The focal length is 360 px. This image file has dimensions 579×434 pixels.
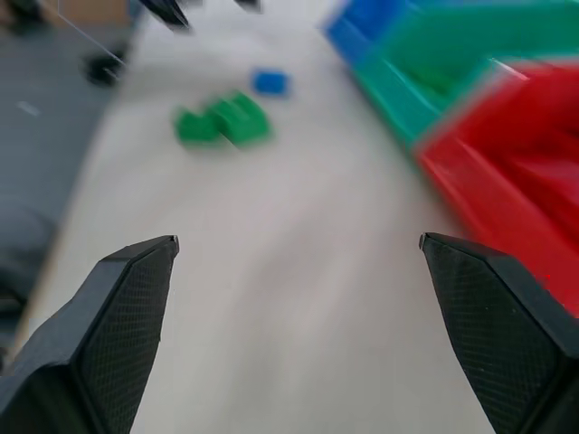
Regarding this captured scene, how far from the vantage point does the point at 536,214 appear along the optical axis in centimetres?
15.1

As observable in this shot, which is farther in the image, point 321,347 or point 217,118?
point 217,118

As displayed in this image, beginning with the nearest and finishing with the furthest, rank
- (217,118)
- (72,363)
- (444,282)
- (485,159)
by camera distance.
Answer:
(72,363)
(444,282)
(485,159)
(217,118)

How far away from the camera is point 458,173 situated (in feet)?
0.61

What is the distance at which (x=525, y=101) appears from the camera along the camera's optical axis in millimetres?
184

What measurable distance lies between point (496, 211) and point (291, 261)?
100 millimetres

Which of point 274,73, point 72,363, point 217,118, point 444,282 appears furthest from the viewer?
point 274,73

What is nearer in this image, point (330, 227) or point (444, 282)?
point (444, 282)

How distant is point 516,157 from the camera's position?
0.19 meters

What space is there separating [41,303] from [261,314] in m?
0.11

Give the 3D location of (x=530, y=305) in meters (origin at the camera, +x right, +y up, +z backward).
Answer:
(0.044, -0.016, -0.063)

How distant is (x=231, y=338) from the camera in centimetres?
15.5

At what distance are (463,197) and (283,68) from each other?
0.25m

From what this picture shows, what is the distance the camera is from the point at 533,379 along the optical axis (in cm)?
6.0

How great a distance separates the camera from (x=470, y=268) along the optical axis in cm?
7.9

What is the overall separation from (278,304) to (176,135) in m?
0.17

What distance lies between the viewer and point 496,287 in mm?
70

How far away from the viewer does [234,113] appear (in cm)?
26.9

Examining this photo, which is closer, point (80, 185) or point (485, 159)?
point (485, 159)

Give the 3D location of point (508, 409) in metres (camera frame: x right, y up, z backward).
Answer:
(0.042, -0.036, -0.066)

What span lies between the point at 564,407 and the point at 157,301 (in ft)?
0.27

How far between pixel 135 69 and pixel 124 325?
1.194 feet

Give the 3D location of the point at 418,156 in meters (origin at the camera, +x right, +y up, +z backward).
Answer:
(0.078, 0.033, -0.208)
